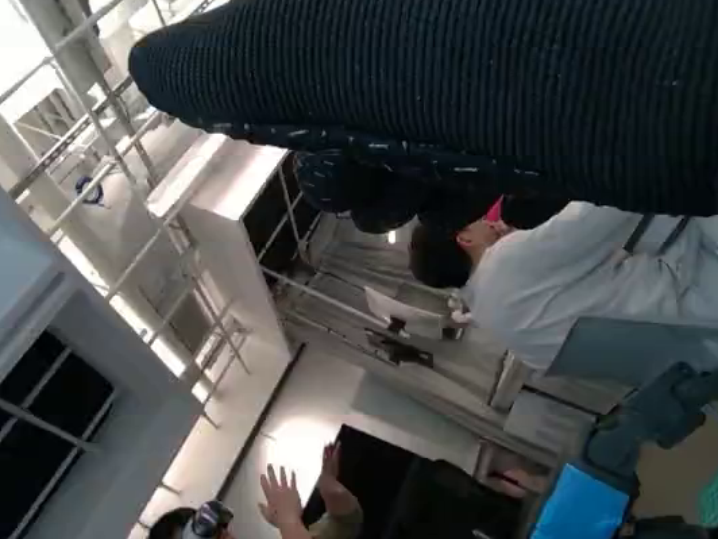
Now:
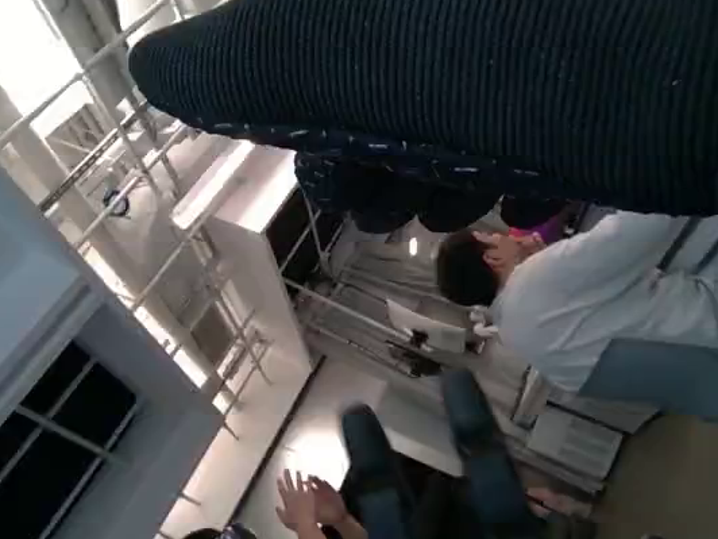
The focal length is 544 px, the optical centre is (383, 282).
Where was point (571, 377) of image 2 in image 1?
[540, 355]
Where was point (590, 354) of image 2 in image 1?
[558, 333]
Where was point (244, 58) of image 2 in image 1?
on the gripper
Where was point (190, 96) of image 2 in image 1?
on the gripper
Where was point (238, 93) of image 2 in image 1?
on the gripper
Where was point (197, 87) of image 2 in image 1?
on the gripper
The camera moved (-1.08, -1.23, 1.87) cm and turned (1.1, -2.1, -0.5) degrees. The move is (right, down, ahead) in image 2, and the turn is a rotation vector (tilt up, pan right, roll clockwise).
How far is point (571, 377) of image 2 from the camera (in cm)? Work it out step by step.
Same point in image 1: (540, 355)
Lens distortion: small
With the camera's turn undone = (540, 355) rotated by (-1.1, 2.1, 0.5) degrees = (562, 368)
Disparity in x = 562 - 571 = -9 px, too small to triangulate
Estimated depth ≈ 110.0 cm
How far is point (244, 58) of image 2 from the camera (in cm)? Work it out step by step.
Same point in image 1: it moves with the camera, so can't triangulate
Estimated depth ≈ 7.6 cm
